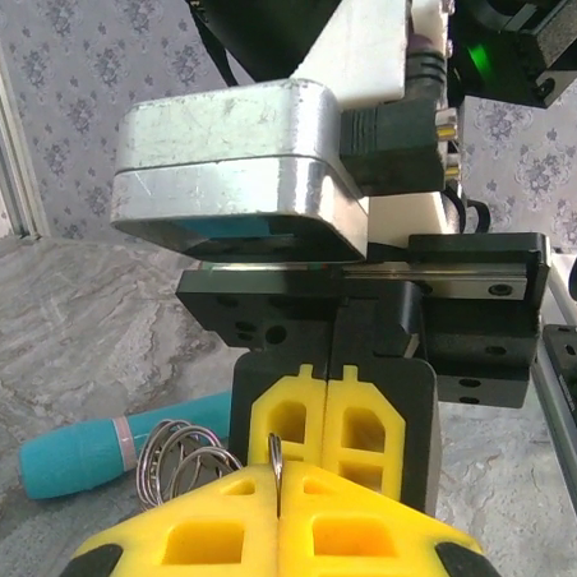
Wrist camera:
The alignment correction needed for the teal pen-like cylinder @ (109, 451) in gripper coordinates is 0.11 m to the left and 0.16 m down.
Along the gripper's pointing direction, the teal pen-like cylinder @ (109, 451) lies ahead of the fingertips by 0.18 m.
